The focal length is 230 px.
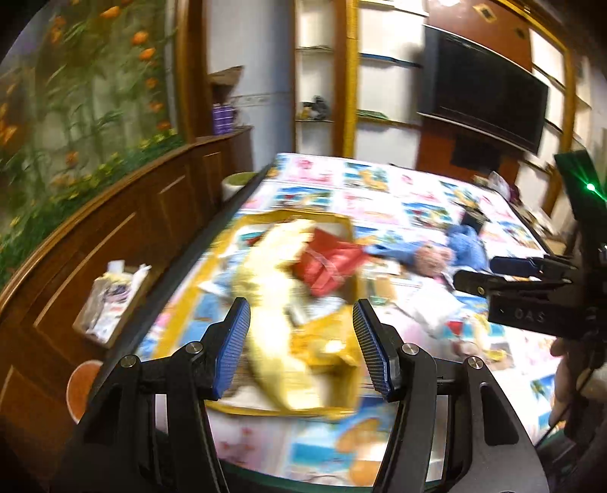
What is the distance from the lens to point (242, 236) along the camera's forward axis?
35.7 cm

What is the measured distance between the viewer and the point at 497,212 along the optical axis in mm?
500

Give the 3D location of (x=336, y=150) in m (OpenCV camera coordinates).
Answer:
(0.254, -0.687, 1.539)

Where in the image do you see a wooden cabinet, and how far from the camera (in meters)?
(114, 243), 0.736 meters

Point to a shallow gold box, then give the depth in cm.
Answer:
(343, 228), 36.5 cm

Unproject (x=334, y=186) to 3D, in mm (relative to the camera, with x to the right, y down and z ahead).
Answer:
(84, -153, 557)

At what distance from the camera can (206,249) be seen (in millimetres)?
358

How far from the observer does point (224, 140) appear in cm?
131.8

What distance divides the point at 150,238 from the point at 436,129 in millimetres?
1939

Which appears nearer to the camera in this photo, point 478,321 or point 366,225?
point 478,321

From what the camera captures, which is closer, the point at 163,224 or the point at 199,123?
the point at 163,224

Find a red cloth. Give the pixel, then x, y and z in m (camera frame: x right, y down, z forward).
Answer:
(326, 262), at (0.028, 0.015, 0.247)

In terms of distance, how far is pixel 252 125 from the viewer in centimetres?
162.3

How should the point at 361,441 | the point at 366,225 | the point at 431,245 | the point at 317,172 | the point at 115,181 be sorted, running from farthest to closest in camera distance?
the point at 115,181 → the point at 317,172 → the point at 366,225 → the point at 431,245 → the point at 361,441

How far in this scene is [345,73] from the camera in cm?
119.1

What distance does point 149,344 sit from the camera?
21.6 cm

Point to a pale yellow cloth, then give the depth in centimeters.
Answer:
(266, 281), 21.6 centimeters

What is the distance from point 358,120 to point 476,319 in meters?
1.57

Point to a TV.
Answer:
[482,91]

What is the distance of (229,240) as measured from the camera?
34.6 centimetres

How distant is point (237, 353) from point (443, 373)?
82 mm

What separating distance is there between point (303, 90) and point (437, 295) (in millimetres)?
1594
